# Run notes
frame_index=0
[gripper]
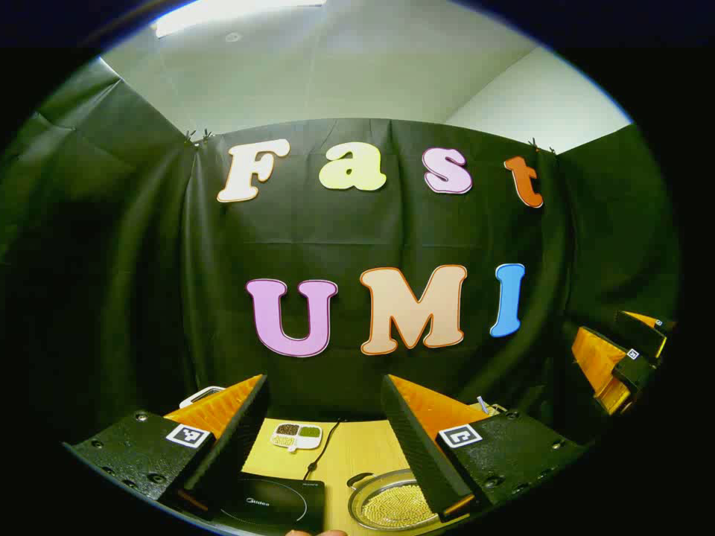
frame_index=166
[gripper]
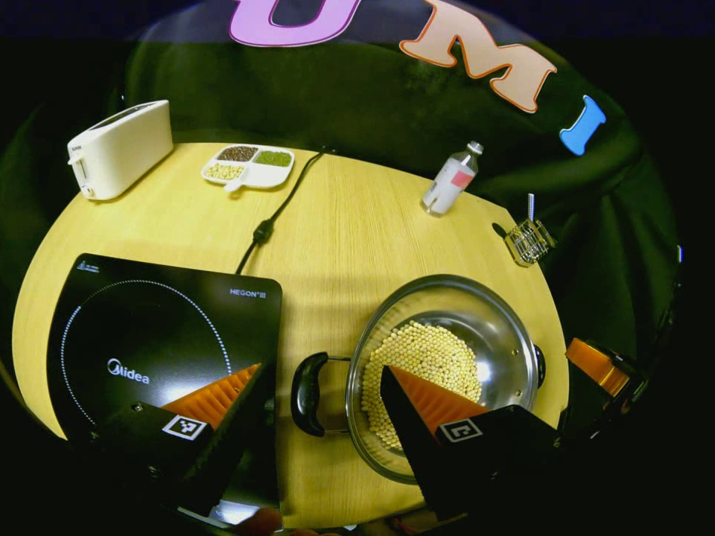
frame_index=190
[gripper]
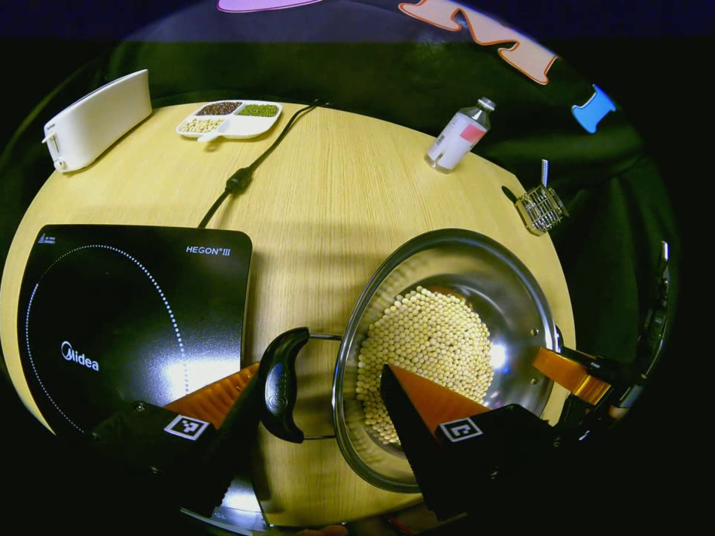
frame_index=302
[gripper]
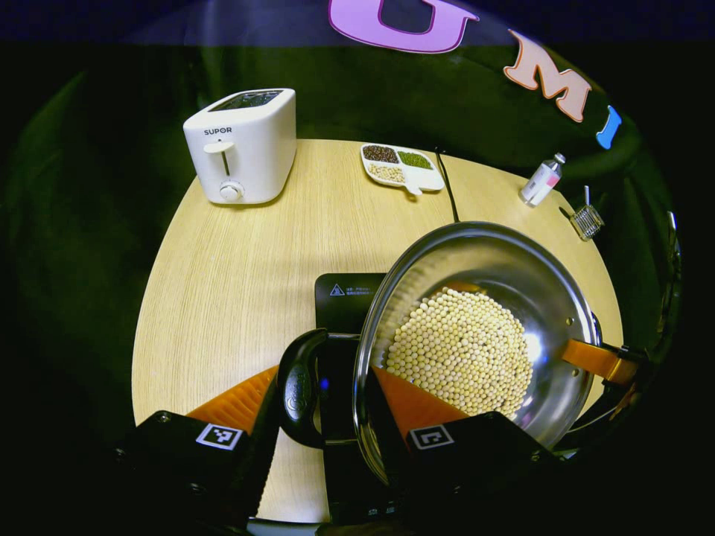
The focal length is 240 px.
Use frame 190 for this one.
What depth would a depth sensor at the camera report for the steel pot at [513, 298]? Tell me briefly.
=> Somewhere near 0.231 metres.
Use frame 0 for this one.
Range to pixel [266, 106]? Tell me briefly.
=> Depth: 1.266 metres.
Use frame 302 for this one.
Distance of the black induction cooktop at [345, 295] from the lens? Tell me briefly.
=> About 0.211 metres.
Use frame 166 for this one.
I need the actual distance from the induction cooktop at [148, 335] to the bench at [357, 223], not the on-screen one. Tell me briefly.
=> About 0.336 metres apart.
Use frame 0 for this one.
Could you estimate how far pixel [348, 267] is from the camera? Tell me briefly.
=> It's 0.760 metres away.
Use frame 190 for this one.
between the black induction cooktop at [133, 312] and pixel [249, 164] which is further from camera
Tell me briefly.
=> Pixel [249, 164].
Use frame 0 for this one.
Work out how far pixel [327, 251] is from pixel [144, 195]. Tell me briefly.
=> About 0.707 metres.
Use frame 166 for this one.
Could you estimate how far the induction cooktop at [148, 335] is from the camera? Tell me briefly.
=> Depth: 0.137 metres.
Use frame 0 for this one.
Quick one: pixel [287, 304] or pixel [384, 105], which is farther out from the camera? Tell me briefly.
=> Pixel [384, 105] is more distant.
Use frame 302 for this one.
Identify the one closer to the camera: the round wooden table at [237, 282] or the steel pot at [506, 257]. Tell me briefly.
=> The steel pot is closest.
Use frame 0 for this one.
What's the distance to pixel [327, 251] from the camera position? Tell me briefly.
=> Pixel [327, 251] sits about 0.768 metres away.
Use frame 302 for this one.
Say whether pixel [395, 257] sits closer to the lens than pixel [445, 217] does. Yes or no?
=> yes
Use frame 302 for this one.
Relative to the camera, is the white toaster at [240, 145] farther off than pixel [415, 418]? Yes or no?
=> yes
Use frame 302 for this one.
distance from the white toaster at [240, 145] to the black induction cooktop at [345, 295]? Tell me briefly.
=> That's roughly 0.227 metres.
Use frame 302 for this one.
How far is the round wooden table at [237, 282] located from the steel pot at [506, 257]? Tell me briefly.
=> Just about 0.297 metres.
